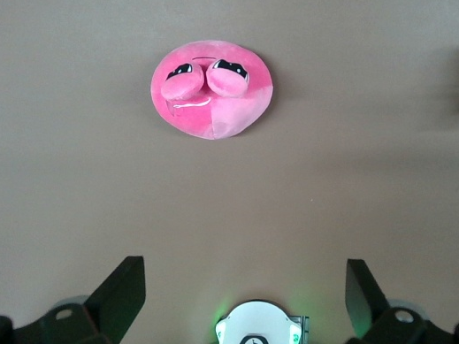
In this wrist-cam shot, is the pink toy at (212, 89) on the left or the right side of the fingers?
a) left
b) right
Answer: a
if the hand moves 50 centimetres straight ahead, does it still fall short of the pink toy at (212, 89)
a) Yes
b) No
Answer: b
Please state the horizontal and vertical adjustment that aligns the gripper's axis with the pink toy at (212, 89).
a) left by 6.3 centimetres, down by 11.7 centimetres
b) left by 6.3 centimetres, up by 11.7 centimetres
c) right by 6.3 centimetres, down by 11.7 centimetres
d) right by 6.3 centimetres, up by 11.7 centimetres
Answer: b
